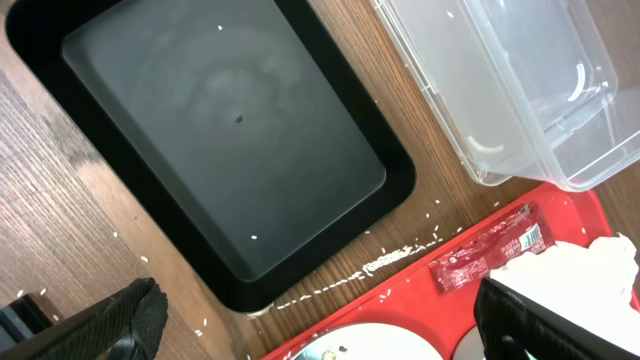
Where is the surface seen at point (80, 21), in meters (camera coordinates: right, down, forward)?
(-0.188, -0.124, 0.250)

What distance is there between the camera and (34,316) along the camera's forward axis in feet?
0.862

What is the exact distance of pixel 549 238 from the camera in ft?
1.104

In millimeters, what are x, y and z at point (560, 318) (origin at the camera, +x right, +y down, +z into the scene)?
(51, 29, 68)

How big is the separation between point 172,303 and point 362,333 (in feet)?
0.574

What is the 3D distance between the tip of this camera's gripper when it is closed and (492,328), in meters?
0.048

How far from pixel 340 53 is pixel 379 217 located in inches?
5.50

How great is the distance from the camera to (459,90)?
274mm

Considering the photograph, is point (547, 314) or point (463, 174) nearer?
point (547, 314)

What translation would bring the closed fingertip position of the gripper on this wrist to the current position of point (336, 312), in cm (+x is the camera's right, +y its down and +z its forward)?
(1.6, 9.1, 21.2)

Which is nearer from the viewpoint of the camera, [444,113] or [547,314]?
[547,314]

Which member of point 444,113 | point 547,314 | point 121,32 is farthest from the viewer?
point 444,113

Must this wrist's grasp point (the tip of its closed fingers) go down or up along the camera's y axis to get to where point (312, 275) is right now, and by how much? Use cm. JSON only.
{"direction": "down", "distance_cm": 5.4}

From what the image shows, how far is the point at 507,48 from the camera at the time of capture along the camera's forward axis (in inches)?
12.55

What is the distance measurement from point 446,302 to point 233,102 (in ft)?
0.917

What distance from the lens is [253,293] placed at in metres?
0.280

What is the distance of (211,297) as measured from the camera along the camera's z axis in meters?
0.287

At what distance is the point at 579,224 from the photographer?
0.345 metres

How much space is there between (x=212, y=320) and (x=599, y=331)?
0.400m

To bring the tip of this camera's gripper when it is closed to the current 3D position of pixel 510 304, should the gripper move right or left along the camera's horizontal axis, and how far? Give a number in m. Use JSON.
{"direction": "right", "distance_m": 0.047}

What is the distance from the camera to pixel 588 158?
235 millimetres

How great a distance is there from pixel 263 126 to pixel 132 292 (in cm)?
21.7

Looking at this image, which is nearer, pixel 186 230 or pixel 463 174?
pixel 186 230

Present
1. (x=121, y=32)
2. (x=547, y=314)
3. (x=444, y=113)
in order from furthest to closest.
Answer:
(x=444, y=113)
(x=121, y=32)
(x=547, y=314)

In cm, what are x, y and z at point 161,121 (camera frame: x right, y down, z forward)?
(-13.3, -4.9, 27.0)

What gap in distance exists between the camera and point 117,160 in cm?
24.5

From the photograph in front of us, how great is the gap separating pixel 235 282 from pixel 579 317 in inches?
14.08
